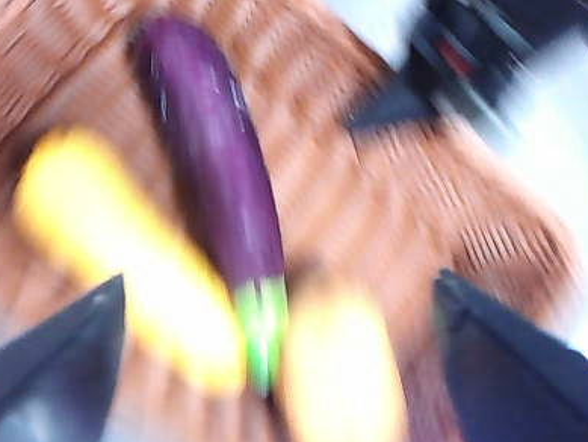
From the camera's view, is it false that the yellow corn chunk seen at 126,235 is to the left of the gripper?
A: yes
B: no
B: no
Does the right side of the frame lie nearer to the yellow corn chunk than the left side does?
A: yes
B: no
B: no
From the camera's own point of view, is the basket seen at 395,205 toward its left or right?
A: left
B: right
B: right
